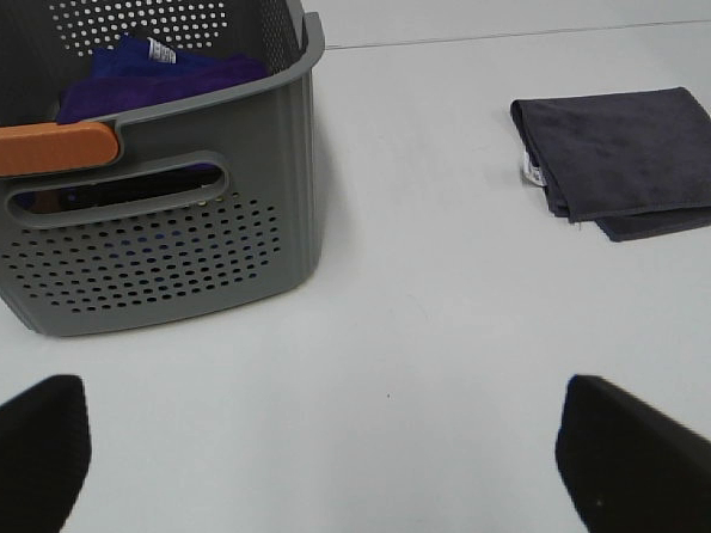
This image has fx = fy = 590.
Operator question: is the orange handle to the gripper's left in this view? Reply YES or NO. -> YES
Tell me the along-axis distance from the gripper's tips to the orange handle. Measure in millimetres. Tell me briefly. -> About 169 mm, forward only.
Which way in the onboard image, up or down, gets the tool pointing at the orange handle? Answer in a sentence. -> Go up.
